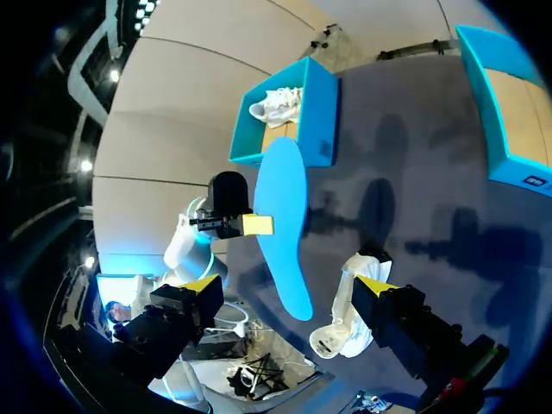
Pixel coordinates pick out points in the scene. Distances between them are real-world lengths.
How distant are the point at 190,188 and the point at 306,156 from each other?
1.60 m

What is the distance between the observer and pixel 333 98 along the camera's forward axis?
1.463 feet

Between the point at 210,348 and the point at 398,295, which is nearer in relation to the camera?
the point at 398,295

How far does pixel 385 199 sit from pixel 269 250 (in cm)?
28.9

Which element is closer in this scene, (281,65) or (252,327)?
(281,65)

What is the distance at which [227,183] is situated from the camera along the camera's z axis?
291 mm

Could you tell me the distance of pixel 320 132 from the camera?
428 millimetres

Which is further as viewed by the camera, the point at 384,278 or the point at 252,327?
the point at 252,327

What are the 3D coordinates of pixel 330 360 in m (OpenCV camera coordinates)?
(0.135, 0.472, 0.424)

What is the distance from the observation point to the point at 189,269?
36.5 cm

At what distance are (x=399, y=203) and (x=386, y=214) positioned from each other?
40mm

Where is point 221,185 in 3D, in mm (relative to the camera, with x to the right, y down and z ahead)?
(-111, -43, 284)

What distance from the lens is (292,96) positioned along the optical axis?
47.3 cm

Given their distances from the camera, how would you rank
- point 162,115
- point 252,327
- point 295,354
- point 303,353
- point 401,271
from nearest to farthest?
point 401,271 → point 303,353 → point 162,115 → point 295,354 → point 252,327

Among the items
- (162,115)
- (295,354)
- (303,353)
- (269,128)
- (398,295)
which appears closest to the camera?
(398,295)

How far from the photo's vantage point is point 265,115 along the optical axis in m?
0.56

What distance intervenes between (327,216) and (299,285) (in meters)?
0.30

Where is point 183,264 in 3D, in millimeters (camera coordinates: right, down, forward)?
(-241, 120, 355)

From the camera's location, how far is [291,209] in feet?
0.65

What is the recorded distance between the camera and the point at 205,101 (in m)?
1.46

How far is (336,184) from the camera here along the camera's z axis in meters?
0.47

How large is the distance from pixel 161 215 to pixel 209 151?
2.683 ft

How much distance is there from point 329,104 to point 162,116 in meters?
1.71
